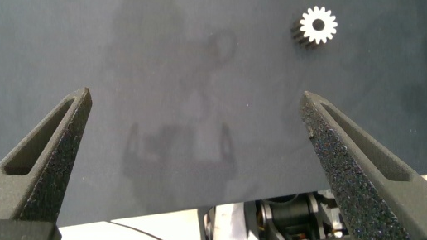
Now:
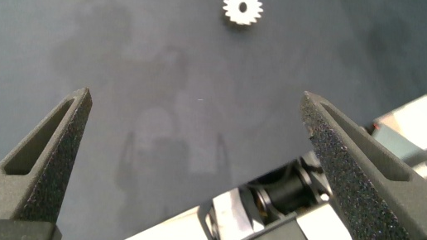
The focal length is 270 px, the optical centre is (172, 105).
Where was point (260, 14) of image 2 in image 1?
[332, 35]
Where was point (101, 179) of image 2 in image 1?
[133, 154]
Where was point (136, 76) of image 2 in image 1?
[192, 65]
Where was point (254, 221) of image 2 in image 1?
[250, 232]
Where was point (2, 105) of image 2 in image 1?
[59, 59]
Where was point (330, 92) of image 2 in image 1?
[381, 133]
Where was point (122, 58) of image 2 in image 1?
[183, 44]
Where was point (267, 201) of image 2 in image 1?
[269, 217]
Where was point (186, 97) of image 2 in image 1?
[235, 99]
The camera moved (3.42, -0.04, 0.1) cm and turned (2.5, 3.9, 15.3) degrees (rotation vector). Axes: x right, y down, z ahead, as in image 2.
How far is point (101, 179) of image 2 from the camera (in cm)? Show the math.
Same point in image 1: (133, 154)
Lens distortion: small
Corrected for the turn = (133, 154) rotated by (-2.5, -3.9, -15.3) degrees = (130, 178)
Shift in x = 130 − 101 = 29 px
Pixels from centre = 130 − 172 = -42 px
Depth = (focal length × move right − pixels from centre × move ahead) ÷ shift = (270 × 3.42 − (-42) × 0.1) ÷ 29 = (923.4 − (-4.2)) ÷ 29 = 927.6 ÷ 29 = 32.0 cm
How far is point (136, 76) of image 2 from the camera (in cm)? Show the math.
Same point in image 1: (192, 65)
Lens distortion: small
Corrected for the turn = (192, 65) rotated by (-2.5, -3.9, -15.3) degrees = (164, 75)
Shift in x = 164 − 136 = 28 px
Pixels from centre = 164 − 172 = -8 px
Depth = (focal length × move right − pixels from centre × move ahead) ÷ shift = (270 × 3.42 − (-8) × 0.1) ÷ 28 = (923.4 − (-0.8)) ÷ 28 = 924.2 ÷ 28 = 33.0 cm
